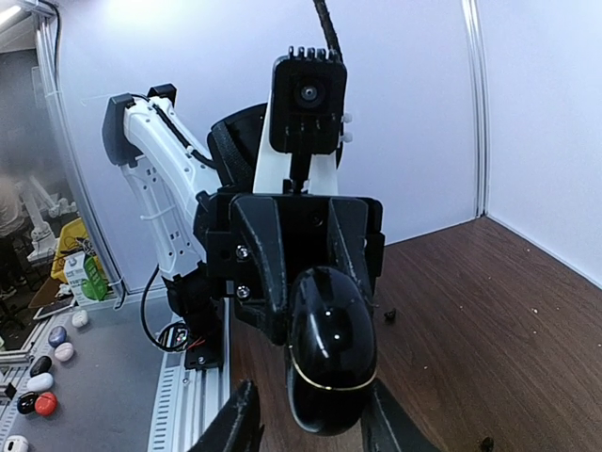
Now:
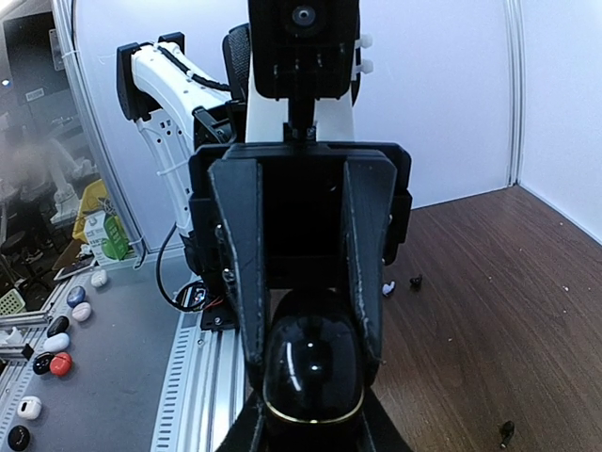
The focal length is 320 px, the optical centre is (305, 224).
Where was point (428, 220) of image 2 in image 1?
[400, 257]
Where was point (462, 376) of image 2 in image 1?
[439, 400]
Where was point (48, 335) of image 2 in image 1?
[31, 375]
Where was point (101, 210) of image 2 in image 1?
[80, 250]
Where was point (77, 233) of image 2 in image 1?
[56, 272]
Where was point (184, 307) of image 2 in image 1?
[167, 347]
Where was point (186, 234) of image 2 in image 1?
[170, 278]
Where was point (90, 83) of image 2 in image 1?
[72, 124]
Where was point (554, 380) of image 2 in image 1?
[529, 396]
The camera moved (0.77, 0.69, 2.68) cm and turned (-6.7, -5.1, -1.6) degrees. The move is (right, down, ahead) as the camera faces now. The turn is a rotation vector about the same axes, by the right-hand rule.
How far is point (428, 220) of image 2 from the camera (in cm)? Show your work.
Match in image 1: (400, 257)
Lens distortion: too large to triangulate
Estimated depth ≈ 65.7 cm
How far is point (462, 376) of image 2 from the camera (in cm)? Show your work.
Match in image 1: (439, 400)
Lens distortion: too large to triangulate
Estimated depth ≈ 33.8 cm
